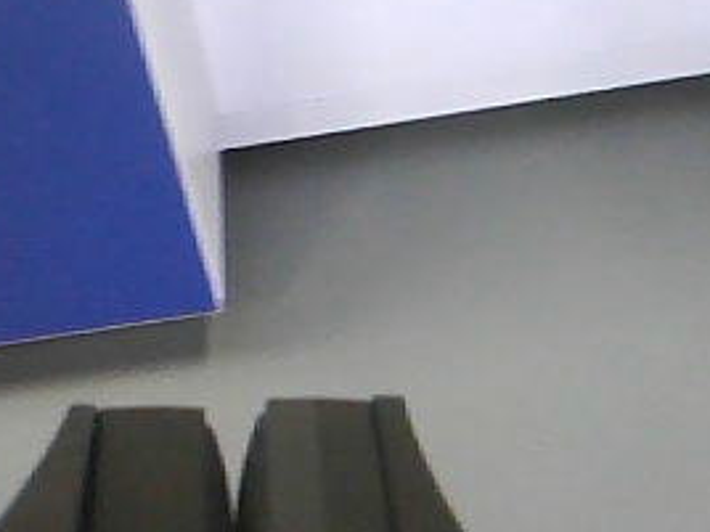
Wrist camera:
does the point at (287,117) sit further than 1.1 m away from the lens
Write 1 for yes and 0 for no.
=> 1
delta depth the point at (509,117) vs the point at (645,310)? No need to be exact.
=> 0.3 m.
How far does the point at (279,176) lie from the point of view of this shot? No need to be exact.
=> 1.6 m.
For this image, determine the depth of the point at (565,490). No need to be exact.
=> 1.2 m.
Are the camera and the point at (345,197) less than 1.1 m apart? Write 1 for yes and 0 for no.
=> 0
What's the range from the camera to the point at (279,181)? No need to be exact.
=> 1.6 m.
